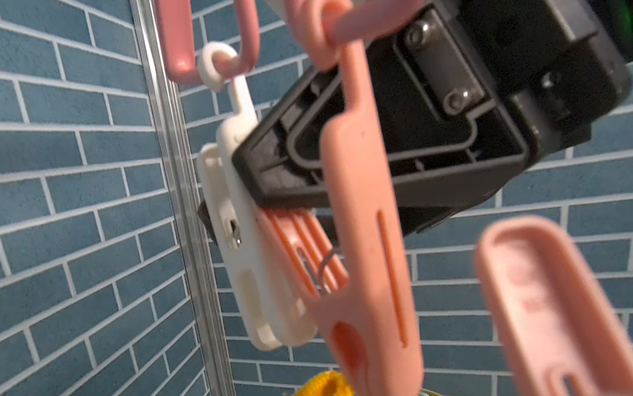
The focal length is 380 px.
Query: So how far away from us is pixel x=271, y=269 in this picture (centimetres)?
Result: ~9.5 cm.
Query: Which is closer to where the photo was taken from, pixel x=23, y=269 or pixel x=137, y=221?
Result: Pixel x=23, y=269.
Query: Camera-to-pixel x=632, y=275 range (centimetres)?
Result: ~49.9 cm.
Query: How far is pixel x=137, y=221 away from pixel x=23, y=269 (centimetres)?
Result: ~17.8 cm.
